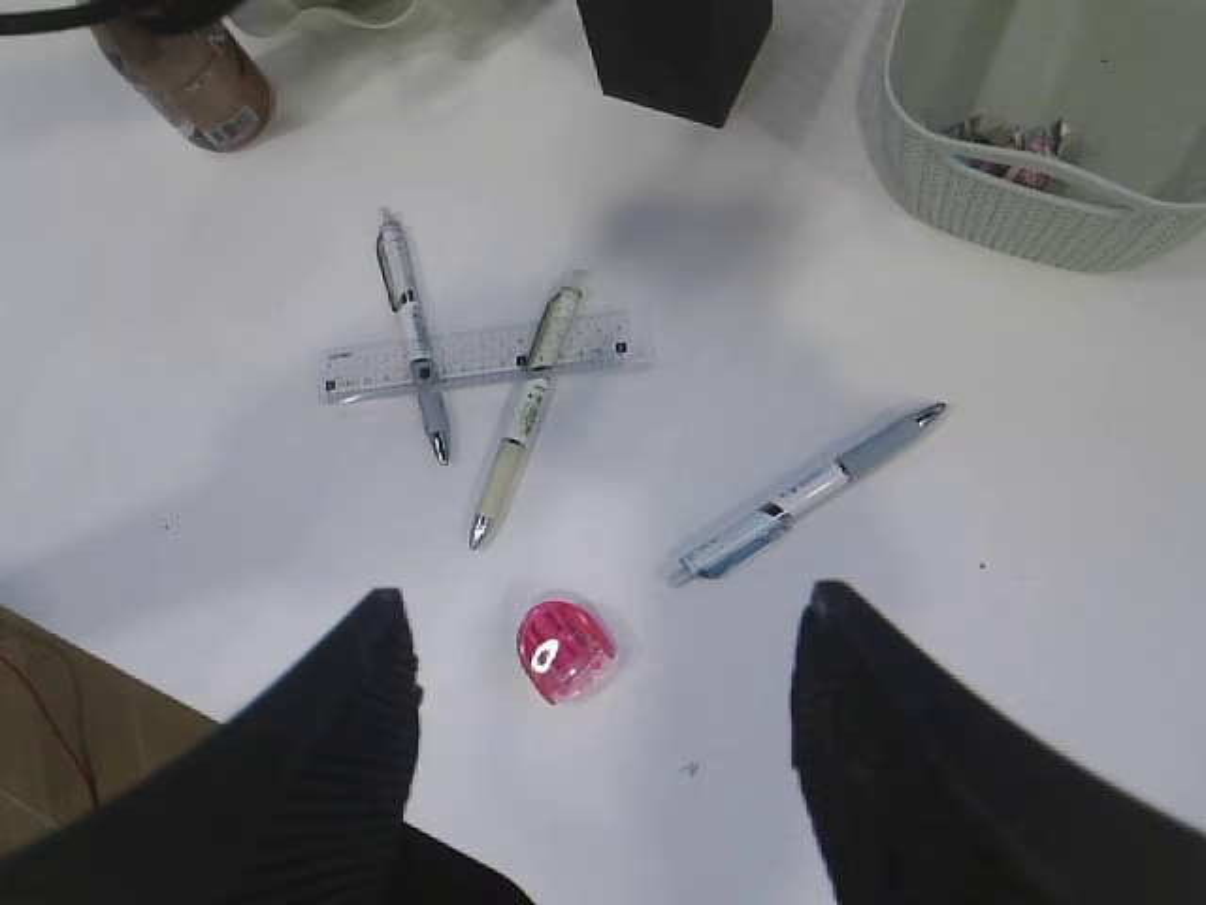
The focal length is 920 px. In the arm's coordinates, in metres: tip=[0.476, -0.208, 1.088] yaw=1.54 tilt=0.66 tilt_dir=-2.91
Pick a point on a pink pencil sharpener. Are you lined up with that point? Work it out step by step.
Pink pencil sharpener: at (568, 649)
Spot straight below the gripper: (715, 611)
Error right in the picture ≈ -0.064 m
Error up in the picture ≈ -0.016 m
Picture right, in the arm's axes = (cos(yaw), sin(yaw)) = (cos(1.54), sin(1.54)) = (0.031, 1.000)
Picture up, in the arm's axes = (-sin(yaw), cos(yaw)) = (-1.000, 0.031)
Move = error right * picture right + error up * picture up = -0.064 * (0.031, 1.000) + (-0.016) * (-1.000, 0.031) = (0.014, -0.064) m
New position = tip + move = (0.476, -0.208) + (0.014, -0.064) = (0.490, -0.272) m
Distance to move = sqrt(0.014^2 + (-0.064)^2) = 0.066 m
Lined up (within 0.02 m)? 0.066 >= 0.02, so no
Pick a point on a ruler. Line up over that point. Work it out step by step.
Ruler: at (366, 372)
Spot straight below the gripper: (715, 611)
Error right in the picture ≈ -0.174 m
Error up in the picture ≈ 0.121 m
Picture right, in the arm's axes = (cos(yaw), sin(yaw)) = (cos(1.54), sin(1.54)) = (0.031, 1.000)
Picture up, in the arm's axes = (-sin(yaw), cos(yaw)) = (-1.000, 0.031)
Move = error right * picture right + error up * picture up = -0.174 * (0.031, 1.000) + 0.121 * (-1.000, 0.031) = (-0.126, -0.170) m
New position = tip + move = (0.476, -0.208) + (-0.126, -0.170) = (0.350, -0.378) m
Distance to move = sqrt((-0.126)^2 + (-0.170)^2) = 0.212 m
Lined up to begin with (within 0.02 m)? 0.212 >= 0.02, so no
